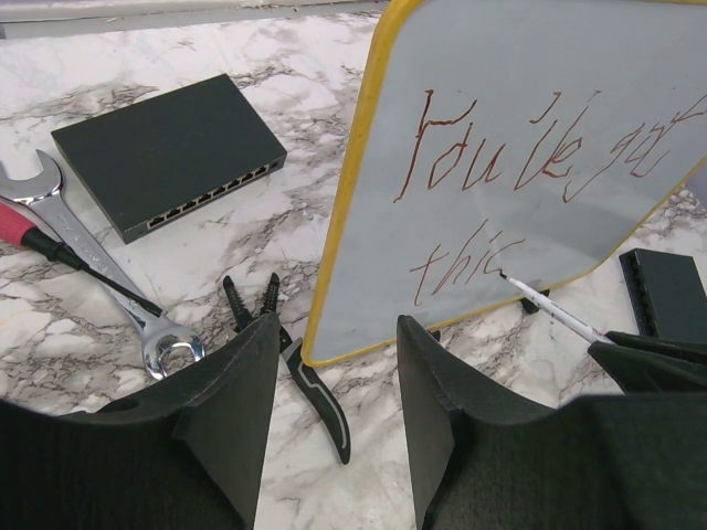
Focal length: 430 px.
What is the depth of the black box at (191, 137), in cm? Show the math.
Physical span ≈ 15.6 cm
Endpoints: (88, 188), (252, 108)
Span in pixels = sqrt((252 - 88)^2 + (188 - 108)^2) = 182 px
Depth = focal length * physical span / span in pixels = 430 * 15.6 / 182 = 36.9 cm
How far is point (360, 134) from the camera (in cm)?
17.1
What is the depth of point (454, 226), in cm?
26.0
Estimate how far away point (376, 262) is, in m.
0.25
